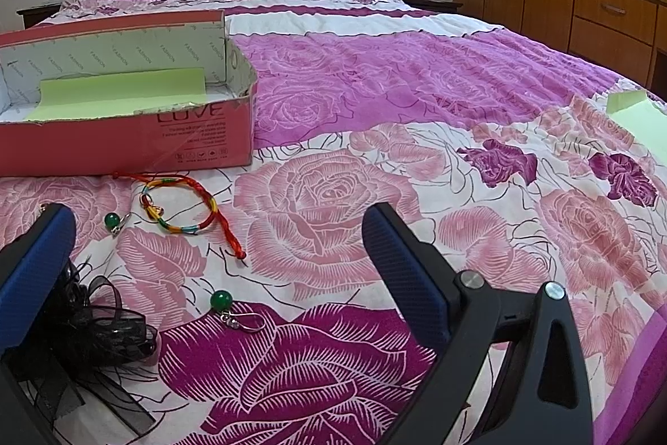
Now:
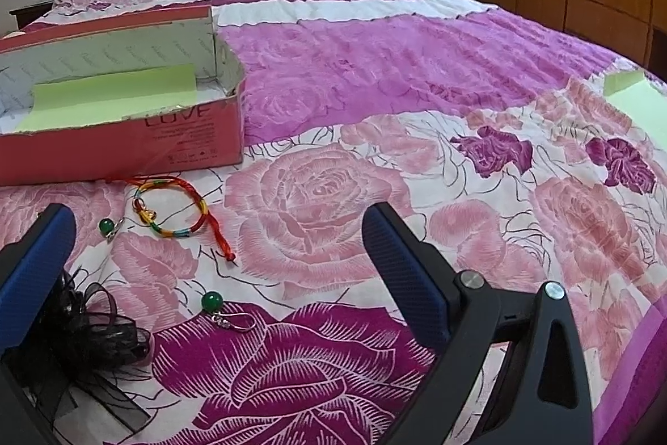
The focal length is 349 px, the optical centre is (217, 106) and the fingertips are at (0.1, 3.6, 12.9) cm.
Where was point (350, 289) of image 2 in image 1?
[360, 290]
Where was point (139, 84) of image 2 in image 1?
[148, 85]
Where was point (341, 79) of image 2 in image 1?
[350, 89]
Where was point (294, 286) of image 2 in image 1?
[304, 287]
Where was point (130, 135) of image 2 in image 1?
[139, 130]
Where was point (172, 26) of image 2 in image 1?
[183, 28]
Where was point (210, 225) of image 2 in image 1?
[219, 223]
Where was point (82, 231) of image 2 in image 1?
[86, 226]
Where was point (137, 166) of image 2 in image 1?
[145, 162]
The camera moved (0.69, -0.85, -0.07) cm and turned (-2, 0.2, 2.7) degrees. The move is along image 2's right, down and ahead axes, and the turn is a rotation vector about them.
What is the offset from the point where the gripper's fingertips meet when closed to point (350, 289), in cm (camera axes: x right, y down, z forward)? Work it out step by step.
Same point in image 1: (360, 290)
Lens distortion: large, but it has little effect on this depth
Corrected for the turn = (360, 290) rotated by (2, -0.2, -2.7) degrees = (364, 268)
Disparity in y = 268 - 289 = -21 px
Pixels from centre = 268 - 106 = 162 px
Depth = (focal length * move down - pixels from centre * move ahead) / disparity = (349 * (-0.85) - 162 * (-0.07)) / (-21) = (-296.65 - (-11.34)) / (-21) = -285.31 / (-21) = 13.6 cm
Right of the camera ~ 6.1 cm
Down from the camera ~ 8.4 cm
From the fingertips = (right, down, depth) - fingertips = (6.1, 8.4, 13.6) - (0.1, 3.6, 12.9) = (6.0, 4.8, 0.7) cm
Would closing now pinch that exact spot? no
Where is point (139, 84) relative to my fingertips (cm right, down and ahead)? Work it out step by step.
Same point in image 1: (148, 85)
Lens distortion: small
Corrected for the turn = (148, 85) rotated by (2, -0.2, -2.7) degrees = (145, 76)
Disparity in y = 76 - 84 = -8 px, too small to triangulate
Depth by eye ~ 37.5 cm
Right of the camera = (x - centre x) * depth / focal length = (139 - 217) * 37.5 / 349 = -8.4 cm
Down from the camera = (y - centre y) * depth / focal length = (84 - 106) * 37.5 / 349 = -2.4 cm
From the fingertips = (right, down, depth) - fingertips = (-8.4, -2.4, 37.5) - (0.1, 3.6, 12.9) = (-8.5, -6.0, 24.6) cm
Would closing now pinch that exact spot? no
